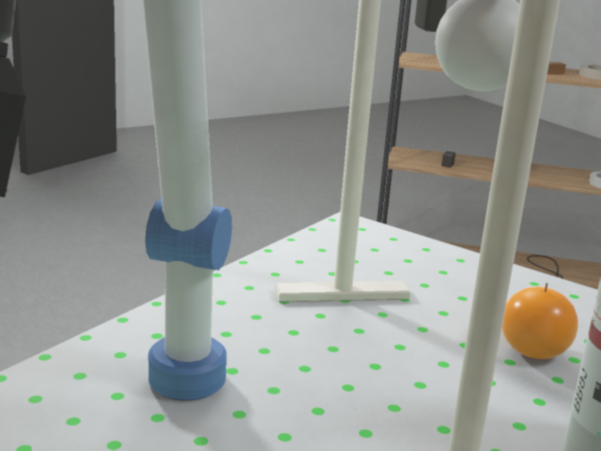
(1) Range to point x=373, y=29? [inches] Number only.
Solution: 34.2
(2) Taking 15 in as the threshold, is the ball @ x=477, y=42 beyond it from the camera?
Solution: Yep.
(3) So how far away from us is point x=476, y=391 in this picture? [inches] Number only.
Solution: 22.9
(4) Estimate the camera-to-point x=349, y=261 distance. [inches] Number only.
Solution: 38.1
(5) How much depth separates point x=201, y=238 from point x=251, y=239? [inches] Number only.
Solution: 79.7
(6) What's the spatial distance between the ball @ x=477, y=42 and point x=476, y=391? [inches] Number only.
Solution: 9.4
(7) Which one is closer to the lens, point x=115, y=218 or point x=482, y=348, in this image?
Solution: point x=482, y=348
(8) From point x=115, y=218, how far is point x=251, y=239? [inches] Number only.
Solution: 18.9
